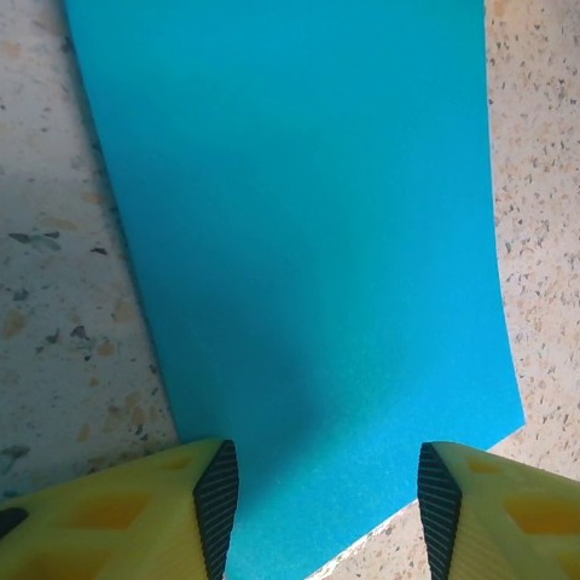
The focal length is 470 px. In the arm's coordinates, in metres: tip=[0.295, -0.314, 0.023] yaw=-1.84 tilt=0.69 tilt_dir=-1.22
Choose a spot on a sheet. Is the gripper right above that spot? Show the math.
Sheet: at (297, 230)
Going straight down, the gripper lands at: (296, 440)
Gap right in the picture ≈ 0.001 m
Gap up in the picture ≈ 0.046 m
Picture right, in the arm's axes = (cos(yaw), sin(yaw)) = (cos(-1.84), sin(-1.84)) = (-0.266, -0.964)
Picture up, in the arm's axes = (-sin(yaw), cos(yaw)) = (0.964, -0.266)
Move = gap right * picture right + gap up * picture up = 0.001 * (-0.266, -0.964) + 0.046 * (0.964, -0.266) = (0.044, -0.013) m
Target = tip + move = (0.295, -0.314) + (0.044, -0.013) = (0.339, -0.327) m
Distance to move = sqrt(0.044^2 + (-0.013)^2) = 0.046 m
Lined up (within 0.02 m)? 0.046 >= 0.02, so no
